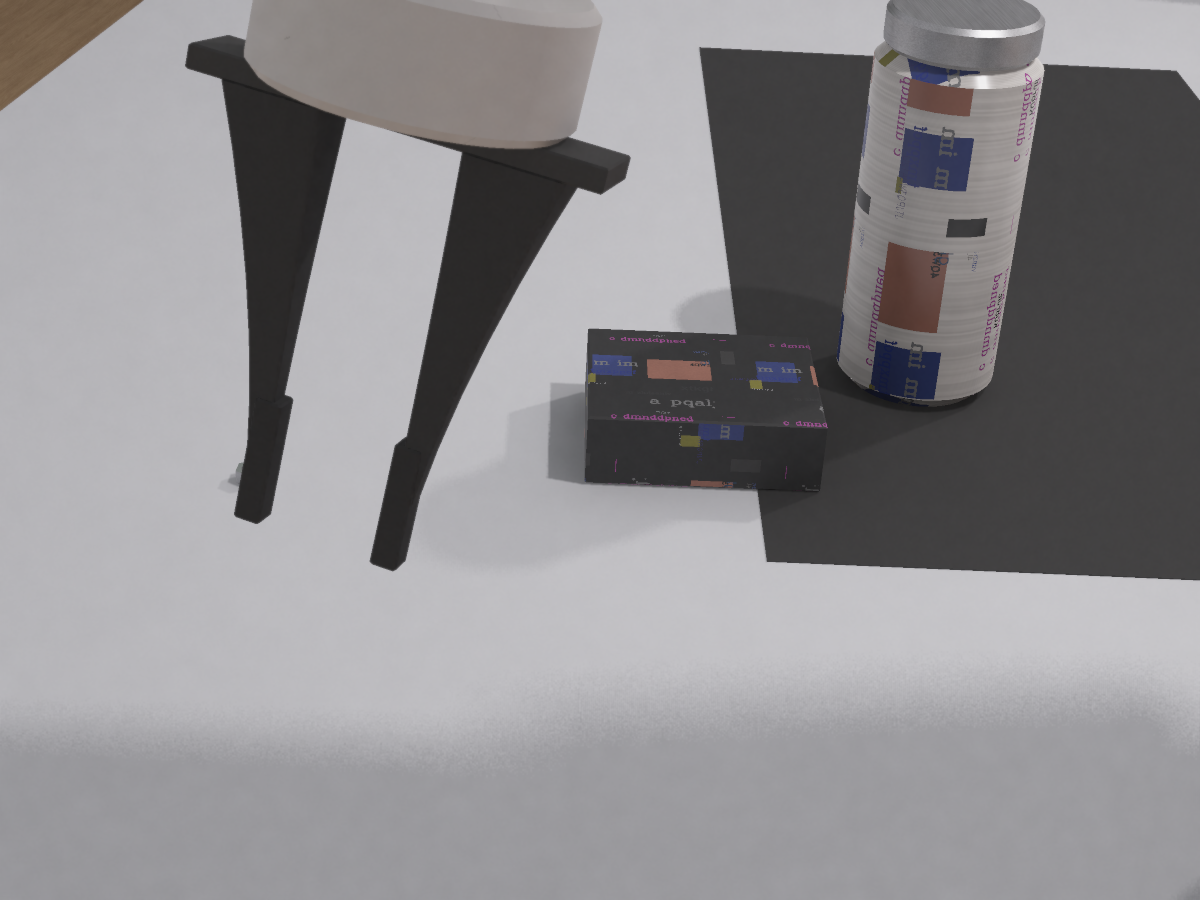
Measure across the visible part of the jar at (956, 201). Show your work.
True size ≈ 6.2 cm
Opposite edges: (857, 189), (1020, 209)
Size in pixels = √((1020 - 857)² + (209 - 189)²) = 164 px
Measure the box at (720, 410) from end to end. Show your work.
True size ≈ 8.6 cm
Opposite edges: (585, 405), (824, 414)
Size in pixels = √((824 - 585)² + (414 - 405)²) = 239 px
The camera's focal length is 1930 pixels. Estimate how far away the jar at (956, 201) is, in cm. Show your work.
Depth = focal length · true size / size in pixels = 1930 · 6.2 / 164 = 73.0 cm
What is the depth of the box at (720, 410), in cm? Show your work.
Depth = focal length · true size / size in pixels = 1930 · 8.6 / 239 = 69.4 cm
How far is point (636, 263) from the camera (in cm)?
86.6
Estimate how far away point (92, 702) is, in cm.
57.2
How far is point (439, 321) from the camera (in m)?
0.436
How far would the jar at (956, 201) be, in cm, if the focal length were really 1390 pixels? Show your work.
Depth = focal length · true size / size in pixels = 1390 · 6.2 / 164 = 52.5 cm
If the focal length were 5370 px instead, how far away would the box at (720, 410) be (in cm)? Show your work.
Depth = focal length · true size / size in pixels = 5370 · 8.6 / 239 = 193.2 cm
